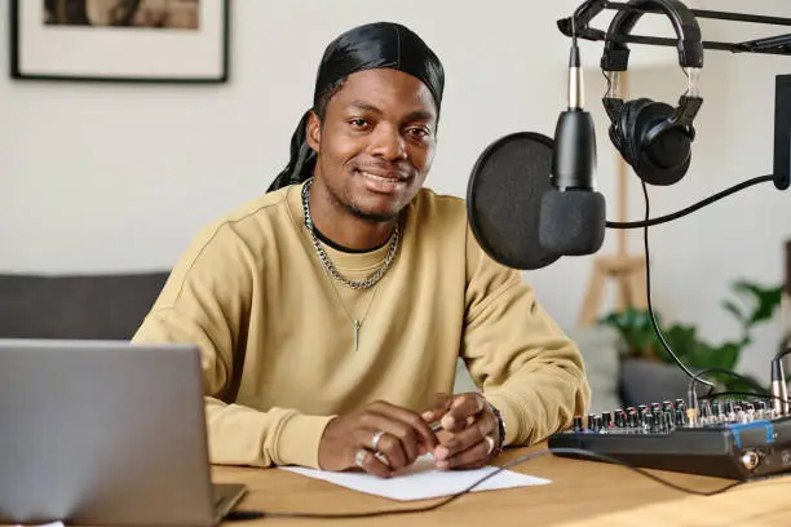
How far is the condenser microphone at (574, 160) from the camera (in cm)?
110.4
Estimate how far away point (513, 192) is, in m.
1.256
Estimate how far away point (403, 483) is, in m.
1.303
